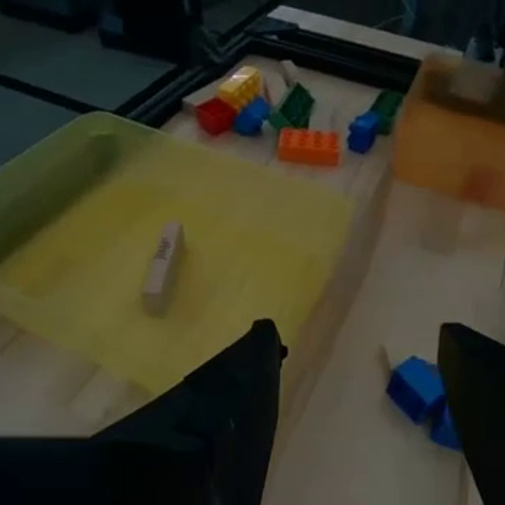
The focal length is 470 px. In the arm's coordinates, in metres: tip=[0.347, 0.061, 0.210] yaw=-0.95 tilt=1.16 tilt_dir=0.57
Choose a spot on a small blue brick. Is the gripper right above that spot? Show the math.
Small blue brick: at (415, 385)
Where the gripper would land: below the picture
Offset right in the picture ≈ 0.069 m
Offset up in the picture ≈ 0.100 m
Picture right, in the arm's axes = (cos(yaw), sin(yaw)) = (cos(-0.95), sin(-0.95)) = (0.582, -0.813)
Picture up, in the arm's axes = (-sin(yaw), cos(yaw)) = (0.813, 0.582)
Move = offset right × picture right + offset up × picture up = 0.069 × (0.582, -0.813) + 0.100 × (0.813, 0.582) = (0.121, 0.002) m
Goal = tip + move = (0.347, 0.061) + (0.121, 0.002) = (0.468, 0.063) m
Length of the move = √(0.121² + 0.002²) = 0.121 m
Lined up (within 0.02 m)? 0.121 ≥ 0.02, so no
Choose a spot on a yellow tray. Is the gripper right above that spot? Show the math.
Yellow tray: at (38, 240)
Where the gripper would land: below the picture
Offset right in the picture ≈ -0.231 m
Offset up in the picture ≈ 0.232 m
Picture right, in the arm's axes = (cos(yaw), sin(yaw)) = (cos(-0.95), sin(-0.95)) = (0.582, -0.813)
Picture up, in the arm's axes = (-sin(yaw), cos(yaw)) = (0.813, 0.582)
Move = offset right × picture right + offset up × picture up = -0.231 × (0.582, -0.813) + 0.232 × (0.813, 0.582) = (0.054, 0.323) m
Goal = tip + move = (0.347, 0.061) + (0.054, 0.323) = (0.401, 0.384) m
Length of the move = √(0.054² + 0.323²) = 0.327 m
Lined up (within 0.02 m)? 0.327 ≥ 0.02, so no
